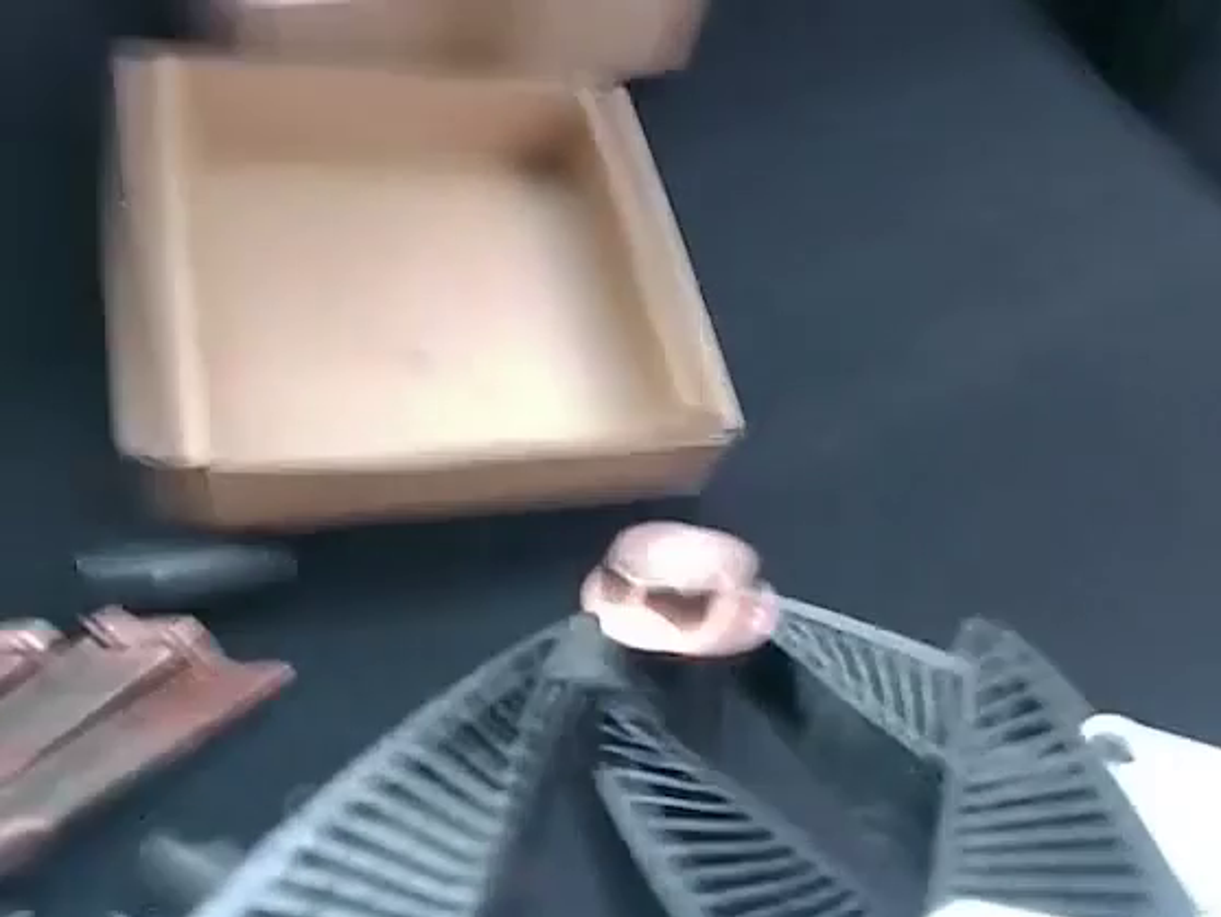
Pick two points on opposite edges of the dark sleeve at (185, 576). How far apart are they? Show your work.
True span ≈ 1.5 cm
Edge pixels: (185, 546), (185, 602)
Span in pixels = 602 - 546 = 56 px
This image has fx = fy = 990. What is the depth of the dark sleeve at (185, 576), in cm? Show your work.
Distance = focal length × true span / span in pixels = 990 × 1.5 / 56 = 26.5 cm
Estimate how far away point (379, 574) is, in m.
0.266
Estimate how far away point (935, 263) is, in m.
0.389
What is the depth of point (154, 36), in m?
0.315
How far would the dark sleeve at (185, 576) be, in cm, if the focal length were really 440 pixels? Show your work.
Distance = focal length × true span / span in pixels = 440 × 1.5 / 56 = 11.8 cm
